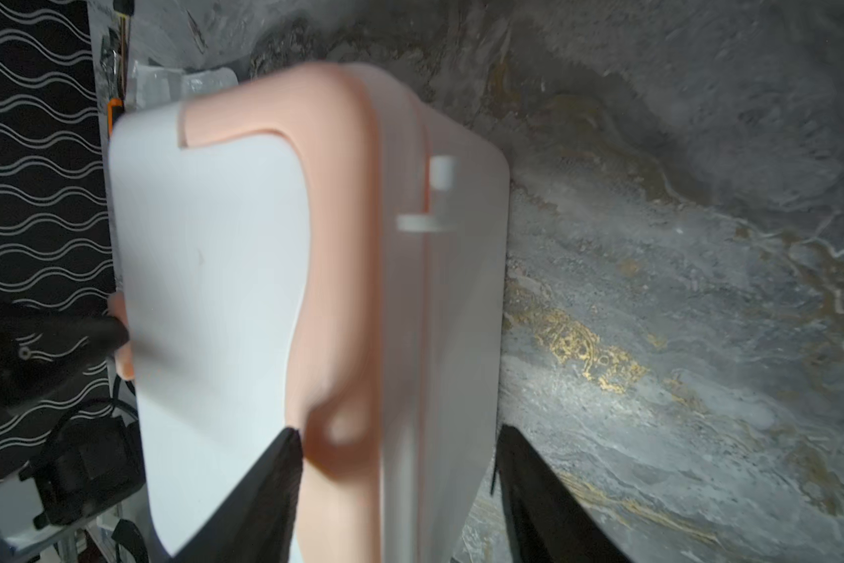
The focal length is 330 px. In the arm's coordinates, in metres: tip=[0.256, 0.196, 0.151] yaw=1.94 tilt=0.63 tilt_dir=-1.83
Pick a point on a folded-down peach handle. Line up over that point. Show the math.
Folded-down peach handle: pixel (309, 103)
Going straight down, the gripper lands at: (515, 319)
Offset right in the image: about -0.026 m
Offset up in the image: about 0.089 m
Image right, in the arm's axes = (cos(yaw), sin(yaw)) = (cos(1.94), sin(1.94)) = (-0.361, 0.933)
Image up, in the arm's axes = (-sin(yaw), cos(yaw)) = (-0.933, -0.361)
Move = offset right * image right + offset up * image up = -0.026 * (-0.361, 0.933) + 0.089 * (-0.933, -0.361) = (-0.074, -0.056) m
Target = tip + move = (0.256, 0.196) + (-0.074, -0.056) = (0.182, 0.140) m
Distance to move = sqrt((-0.074)^2 + (-0.056)^2) = 0.093 m
Lined up already (within 0.02 m)? 0.093 >= 0.02, so no
